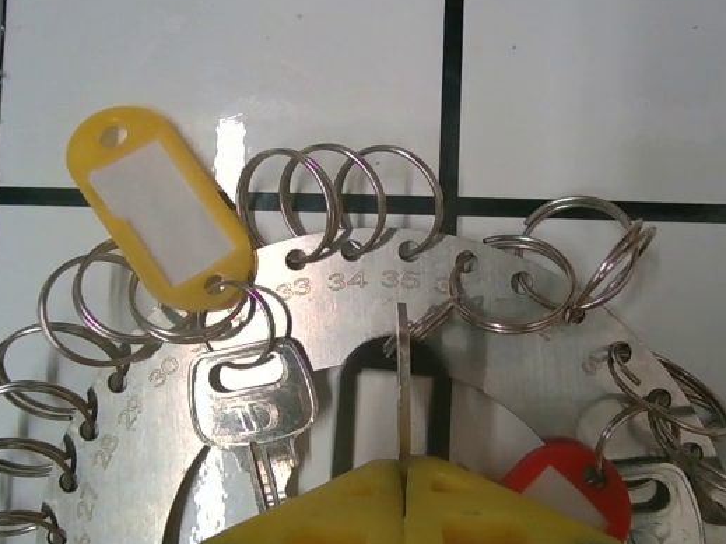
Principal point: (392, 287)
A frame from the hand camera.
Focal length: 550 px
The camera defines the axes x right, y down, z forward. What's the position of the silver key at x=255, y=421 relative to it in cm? (-2.8, 2.7, 11.1)
